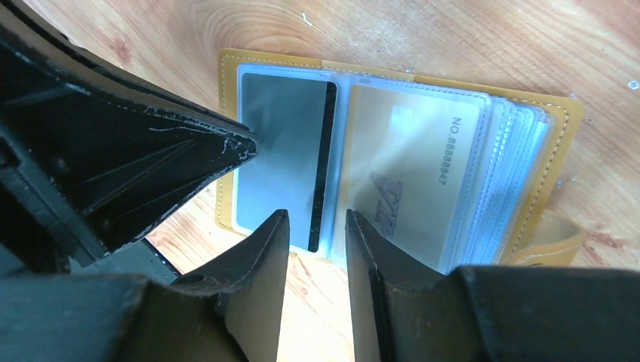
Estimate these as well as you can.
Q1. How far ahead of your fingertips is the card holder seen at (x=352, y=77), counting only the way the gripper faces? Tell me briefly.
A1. Roughly 1.5 in ahead of the tips.

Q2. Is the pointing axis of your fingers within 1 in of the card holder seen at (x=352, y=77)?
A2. Nope

